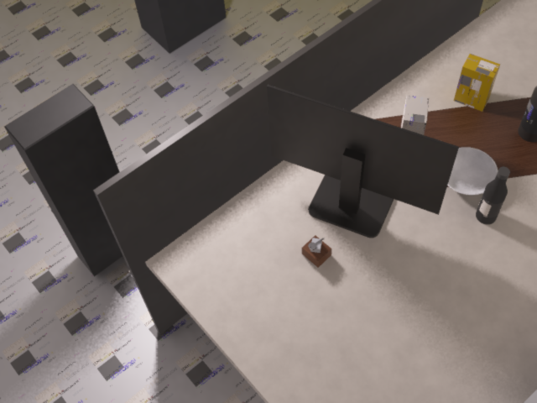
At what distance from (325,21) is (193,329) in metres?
1.727

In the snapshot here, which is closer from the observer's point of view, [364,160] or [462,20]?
[364,160]

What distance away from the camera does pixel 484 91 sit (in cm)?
228.8

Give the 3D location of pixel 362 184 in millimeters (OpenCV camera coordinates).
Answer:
(260, -48, 2079)

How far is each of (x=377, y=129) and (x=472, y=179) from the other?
20.41 inches

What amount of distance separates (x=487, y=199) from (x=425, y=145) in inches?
13.58

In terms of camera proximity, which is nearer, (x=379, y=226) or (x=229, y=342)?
(x=229, y=342)

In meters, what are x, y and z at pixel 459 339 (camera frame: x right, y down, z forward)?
(0.505, 0.365, 1.974)

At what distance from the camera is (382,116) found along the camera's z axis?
7.775 ft

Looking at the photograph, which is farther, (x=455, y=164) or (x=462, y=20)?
(x=462, y=20)

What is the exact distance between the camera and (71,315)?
9.735ft

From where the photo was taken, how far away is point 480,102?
2.334 m

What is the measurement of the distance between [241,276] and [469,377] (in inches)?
26.16

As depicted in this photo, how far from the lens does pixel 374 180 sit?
204.2cm

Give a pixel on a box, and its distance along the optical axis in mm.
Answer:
(476, 81), 2272 mm

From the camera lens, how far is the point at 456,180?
222.8 cm

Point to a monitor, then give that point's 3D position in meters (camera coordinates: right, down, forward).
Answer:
[357,161], at (0.234, -0.104, 1.953)

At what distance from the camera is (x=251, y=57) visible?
3.637 metres

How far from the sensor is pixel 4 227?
3.192m
